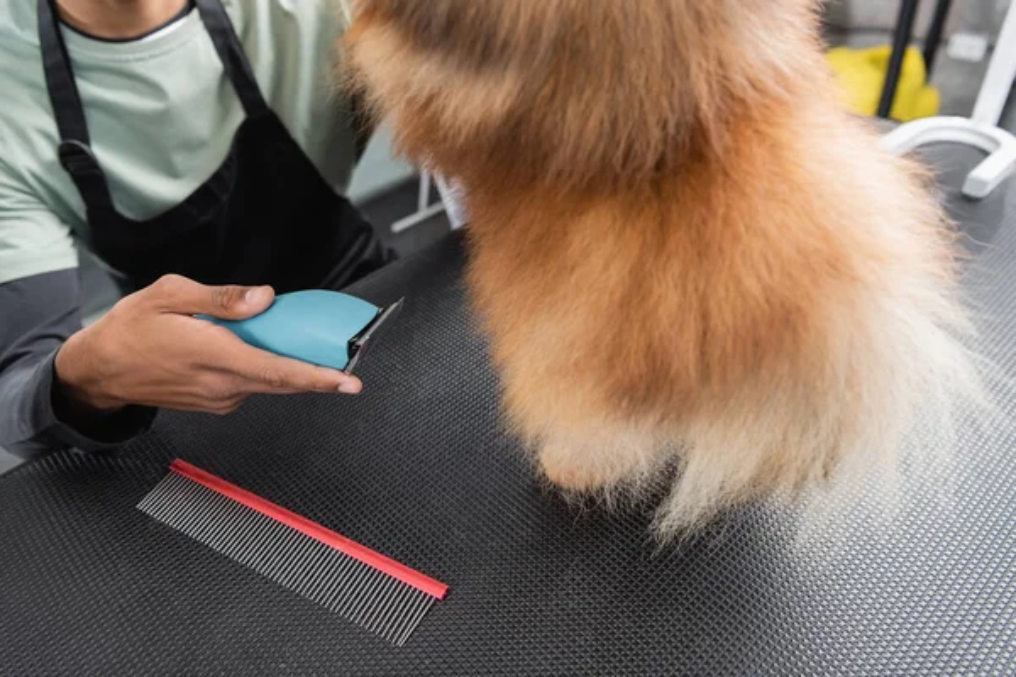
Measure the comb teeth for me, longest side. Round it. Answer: roughly 18 cm
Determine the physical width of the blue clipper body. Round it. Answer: roughly 4 cm
